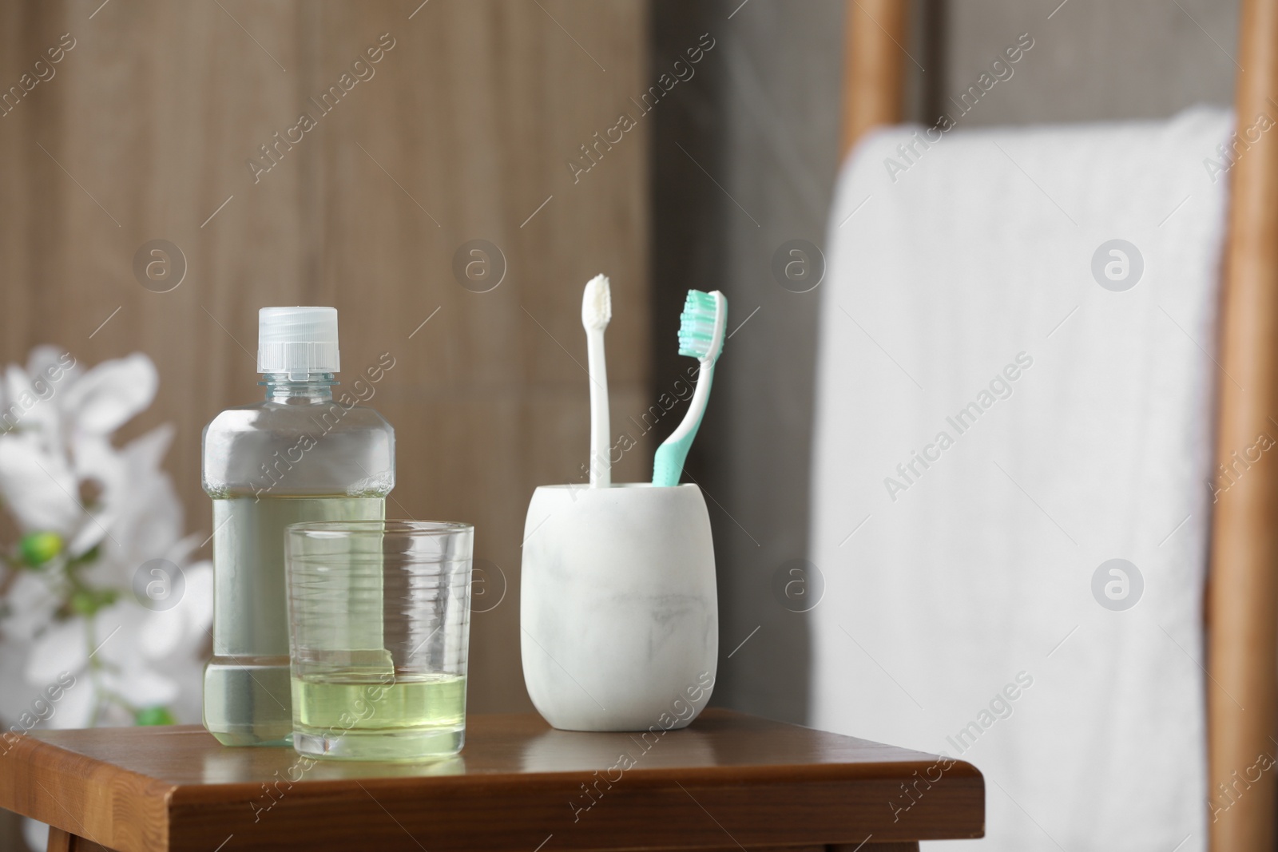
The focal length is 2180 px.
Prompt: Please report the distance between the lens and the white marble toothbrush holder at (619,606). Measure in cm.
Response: roughly 93.0 centimetres

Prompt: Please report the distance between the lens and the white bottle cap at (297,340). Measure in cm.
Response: roughly 89.4 centimetres

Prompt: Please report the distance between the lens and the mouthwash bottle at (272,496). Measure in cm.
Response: roughly 90.2 centimetres

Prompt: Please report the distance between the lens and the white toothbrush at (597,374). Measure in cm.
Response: roughly 96.4 centimetres

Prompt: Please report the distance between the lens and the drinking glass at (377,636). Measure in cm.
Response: roughly 84.6 centimetres

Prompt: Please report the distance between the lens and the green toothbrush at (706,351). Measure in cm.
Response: roughly 95.6 centimetres

